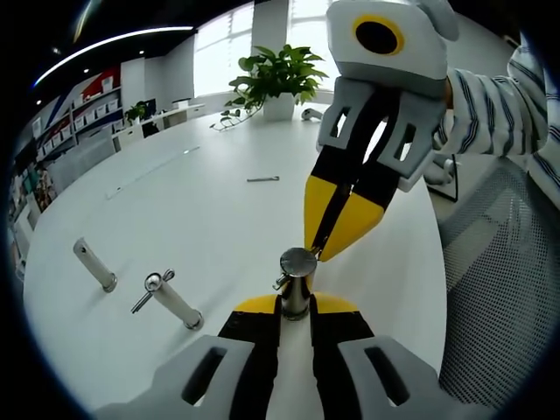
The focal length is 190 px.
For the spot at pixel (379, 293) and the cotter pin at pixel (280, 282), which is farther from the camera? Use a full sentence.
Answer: Between the spot at pixel (379, 293) and the cotter pin at pixel (280, 282), the one lying at greater depth is the spot at pixel (379, 293).
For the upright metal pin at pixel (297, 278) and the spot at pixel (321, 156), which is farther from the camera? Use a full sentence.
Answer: Between the upright metal pin at pixel (297, 278) and the spot at pixel (321, 156), the one lying at greater depth is the spot at pixel (321, 156).
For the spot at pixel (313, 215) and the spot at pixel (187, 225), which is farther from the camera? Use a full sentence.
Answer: Between the spot at pixel (313, 215) and the spot at pixel (187, 225), the one lying at greater depth is the spot at pixel (187, 225).
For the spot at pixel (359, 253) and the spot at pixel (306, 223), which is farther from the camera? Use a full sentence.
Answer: Between the spot at pixel (359, 253) and the spot at pixel (306, 223), the one lying at greater depth is the spot at pixel (359, 253).
